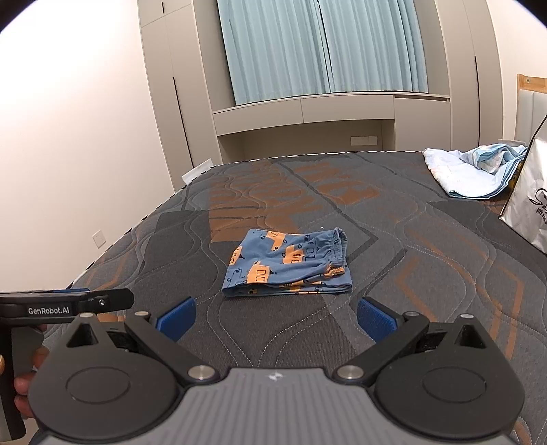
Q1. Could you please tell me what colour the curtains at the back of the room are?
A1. The curtains are light blue.

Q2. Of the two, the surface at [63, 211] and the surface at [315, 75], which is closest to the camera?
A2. surface at [63, 211]

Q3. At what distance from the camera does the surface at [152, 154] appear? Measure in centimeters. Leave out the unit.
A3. 181.9

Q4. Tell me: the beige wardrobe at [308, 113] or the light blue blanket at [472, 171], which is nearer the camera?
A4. light blue blanket

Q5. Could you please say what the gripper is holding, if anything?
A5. Nothing; its jaws are empty.

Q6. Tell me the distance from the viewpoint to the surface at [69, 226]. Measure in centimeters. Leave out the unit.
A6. 114.8

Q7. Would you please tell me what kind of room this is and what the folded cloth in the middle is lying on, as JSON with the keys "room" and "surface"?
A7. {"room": "bedroom", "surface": "bed"}

